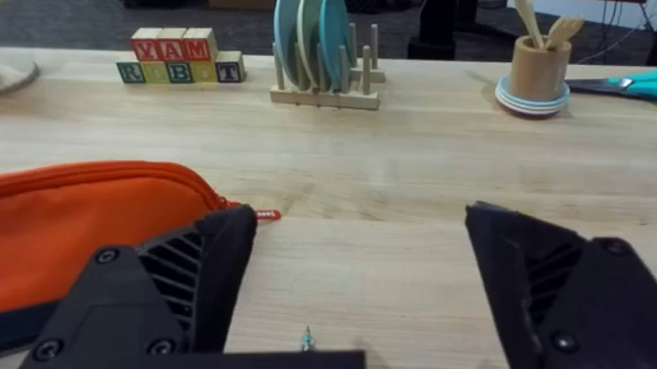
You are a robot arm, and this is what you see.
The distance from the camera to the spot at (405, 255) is 371 mm.
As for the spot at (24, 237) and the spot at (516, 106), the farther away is the spot at (516, 106).
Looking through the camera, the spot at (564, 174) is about 436 mm away.
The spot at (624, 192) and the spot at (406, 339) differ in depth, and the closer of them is the spot at (406, 339).
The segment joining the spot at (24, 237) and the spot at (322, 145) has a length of 270 mm.
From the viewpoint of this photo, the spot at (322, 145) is 488 mm away.
